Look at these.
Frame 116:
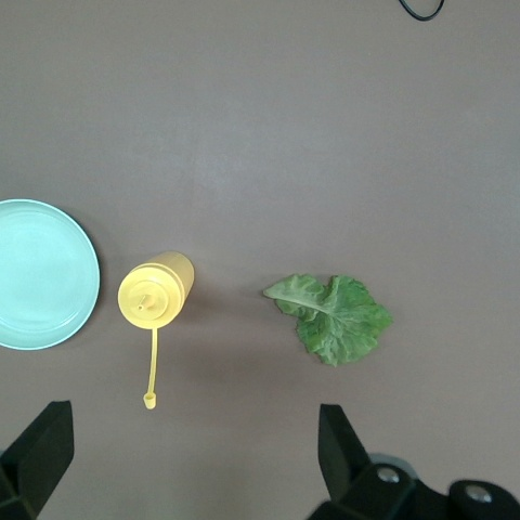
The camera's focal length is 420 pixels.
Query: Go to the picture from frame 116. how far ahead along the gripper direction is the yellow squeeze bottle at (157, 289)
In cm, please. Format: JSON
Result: {"result_cm": 24.0}
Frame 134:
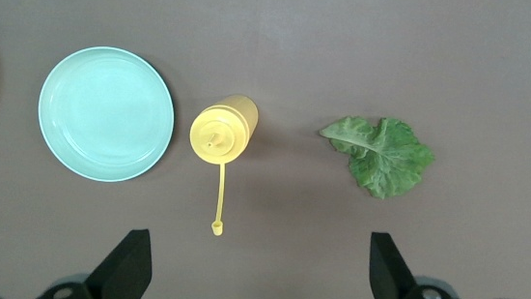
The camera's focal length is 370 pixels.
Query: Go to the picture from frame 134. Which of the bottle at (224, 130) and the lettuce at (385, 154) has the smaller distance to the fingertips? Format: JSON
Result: {"result": "bottle"}
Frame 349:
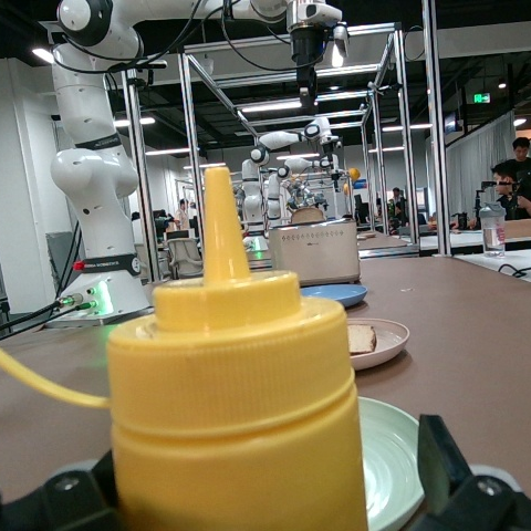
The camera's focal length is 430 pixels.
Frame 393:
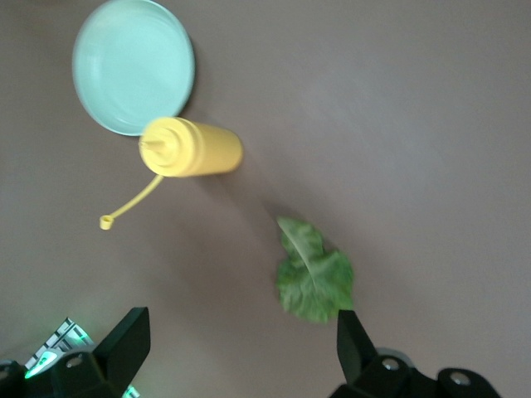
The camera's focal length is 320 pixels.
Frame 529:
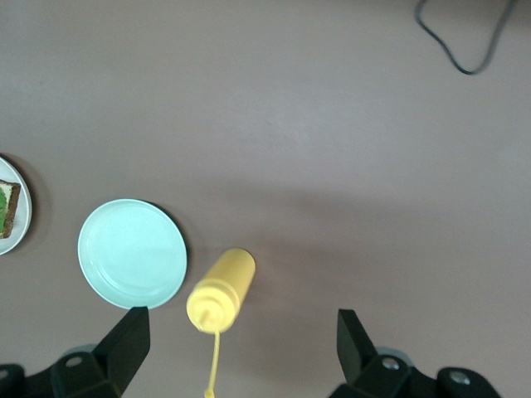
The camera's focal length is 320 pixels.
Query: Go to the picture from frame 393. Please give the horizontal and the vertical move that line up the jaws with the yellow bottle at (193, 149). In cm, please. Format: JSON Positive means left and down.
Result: {"left_cm": 6.1, "down_cm": -9.3}
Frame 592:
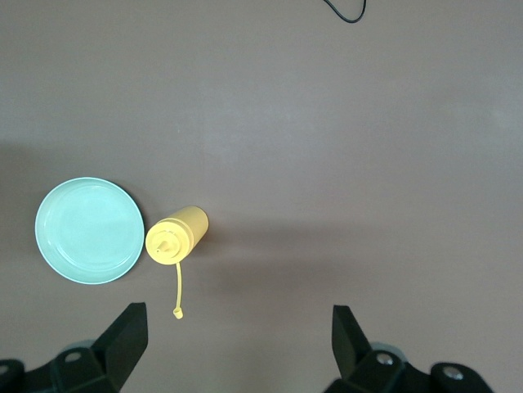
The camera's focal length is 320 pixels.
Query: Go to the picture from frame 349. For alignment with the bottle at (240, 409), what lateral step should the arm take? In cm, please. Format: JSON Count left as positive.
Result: {"left_cm": 0.7}
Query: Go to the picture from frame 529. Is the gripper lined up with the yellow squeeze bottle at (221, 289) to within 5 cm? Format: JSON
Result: {"result": false}
